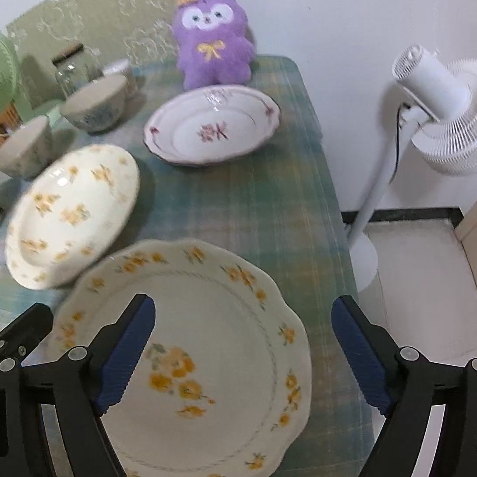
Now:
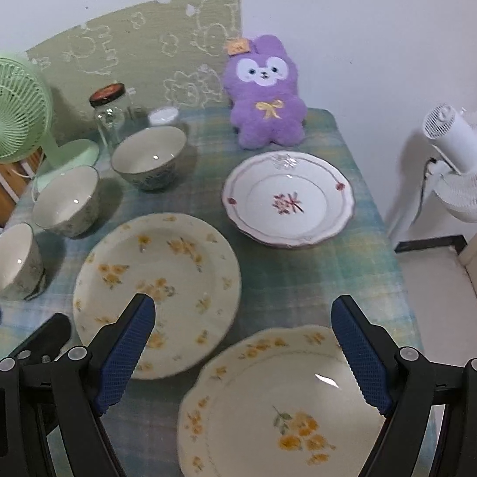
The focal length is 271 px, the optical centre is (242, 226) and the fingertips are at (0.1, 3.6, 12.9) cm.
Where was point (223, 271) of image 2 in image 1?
[124, 189]
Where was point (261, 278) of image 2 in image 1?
[168, 201]
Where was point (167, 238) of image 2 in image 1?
[92, 167]
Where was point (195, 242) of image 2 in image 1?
[110, 168]
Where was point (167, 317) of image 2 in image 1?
[77, 238]
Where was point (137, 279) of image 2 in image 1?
[63, 206]
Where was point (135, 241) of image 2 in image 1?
[67, 173]
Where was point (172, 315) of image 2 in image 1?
[81, 235]
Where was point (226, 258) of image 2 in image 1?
[129, 178]
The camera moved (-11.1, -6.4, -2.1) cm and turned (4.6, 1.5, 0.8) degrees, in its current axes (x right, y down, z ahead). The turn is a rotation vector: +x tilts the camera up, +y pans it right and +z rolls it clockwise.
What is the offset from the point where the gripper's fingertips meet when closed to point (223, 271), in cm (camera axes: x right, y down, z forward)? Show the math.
Match in image 1: (124, 189)
Lens distortion: too large to triangulate
Estimated depth: about 28.1 cm
Right of the camera = (x - centre x) * depth / focal length = (223 - 242) * 28.1 / 271 = -2.0 cm
Down from the camera = (y - centre y) * depth / focal length = (271 - 226) * 28.1 / 271 = 4.7 cm
From the fingertips = (right, down, depth) - fingertips = (-2.0, 4.7, 28.1) - (0.1, 3.6, 12.9) = (-2.1, 1.1, 15.2) cm
Would closing now pinch that exact spot? no
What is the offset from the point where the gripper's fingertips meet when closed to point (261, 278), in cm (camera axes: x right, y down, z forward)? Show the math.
Match in image 1: (168, 201)
Lens distortion: small
Without the rotation = (168, 201) rotated by (-4.6, -1.5, -0.8) degrees = (160, 224)
Parallax in x = 160 - 261 = -101 px
Pixels from centre = 160 - 242 = -82 px
Depth = (focal length * move right - pixels from centre * move ahead) / parallax = (271 * (-11.1) - (-82) * (-2.1)) / (-101) = (-3008.1 - 172.2) / (-101) = -3180.3 / (-101) = 31.5 cm
Right of the camera: about 2.2 cm
Down from the camera: about 6.2 cm
From the fingertips = (right, down, depth) - fingertips = (2.2, 6.2, 31.5) - (0.1, 3.6, 12.9) = (2.1, 2.6, 18.6) cm
Would closing now pinch that exact spot? no
